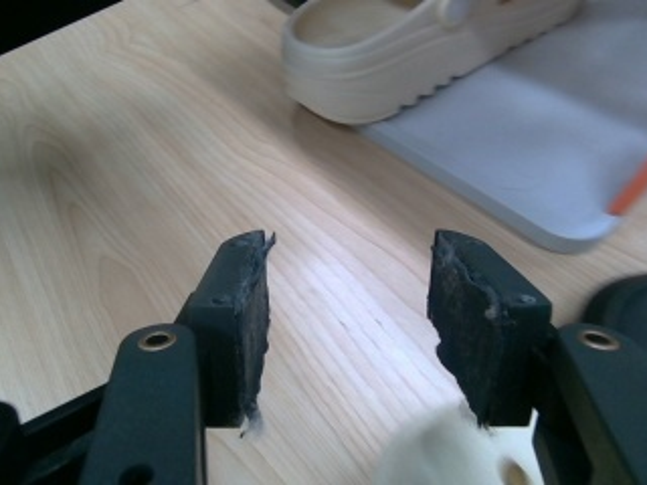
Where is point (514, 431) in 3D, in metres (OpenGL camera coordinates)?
(0.078, -0.077, -0.180)

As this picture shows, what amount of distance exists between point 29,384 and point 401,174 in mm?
234

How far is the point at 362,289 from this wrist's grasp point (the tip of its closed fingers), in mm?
117

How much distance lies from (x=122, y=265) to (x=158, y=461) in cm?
23.1

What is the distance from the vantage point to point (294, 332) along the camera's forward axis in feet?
0.716

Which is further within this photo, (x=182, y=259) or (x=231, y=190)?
(x=231, y=190)

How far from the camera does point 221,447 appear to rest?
0.190 m

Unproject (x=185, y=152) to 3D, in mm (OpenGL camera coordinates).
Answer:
(-98, 64, -309)

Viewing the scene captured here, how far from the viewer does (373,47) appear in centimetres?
24.6

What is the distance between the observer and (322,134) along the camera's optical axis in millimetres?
302

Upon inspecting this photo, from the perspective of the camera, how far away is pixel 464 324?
0.280ft

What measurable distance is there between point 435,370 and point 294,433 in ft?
0.225

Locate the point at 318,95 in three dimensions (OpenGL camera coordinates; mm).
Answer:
(-3, 89, -265)

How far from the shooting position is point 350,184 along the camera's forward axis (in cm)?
27.2

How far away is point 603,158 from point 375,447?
19.9 centimetres

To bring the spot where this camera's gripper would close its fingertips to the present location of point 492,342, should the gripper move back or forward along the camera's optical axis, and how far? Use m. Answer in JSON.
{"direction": "back", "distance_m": 0.038}

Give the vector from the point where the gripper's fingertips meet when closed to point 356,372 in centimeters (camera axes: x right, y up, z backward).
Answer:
(0.9, -5.4, -9.0)

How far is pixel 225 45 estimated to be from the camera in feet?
1.274

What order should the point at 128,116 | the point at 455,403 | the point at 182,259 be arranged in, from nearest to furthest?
the point at 455,403 → the point at 182,259 → the point at 128,116

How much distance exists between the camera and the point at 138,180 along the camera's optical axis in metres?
0.297

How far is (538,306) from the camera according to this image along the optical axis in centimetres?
7.1

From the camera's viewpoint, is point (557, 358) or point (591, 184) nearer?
point (557, 358)

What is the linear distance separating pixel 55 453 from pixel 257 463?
0.140m

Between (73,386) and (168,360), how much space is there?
0.625 ft

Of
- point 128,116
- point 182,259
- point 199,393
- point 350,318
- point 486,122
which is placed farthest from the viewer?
point 128,116

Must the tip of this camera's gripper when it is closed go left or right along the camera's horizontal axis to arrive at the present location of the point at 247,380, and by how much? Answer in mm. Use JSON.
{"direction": "left", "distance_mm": 20}
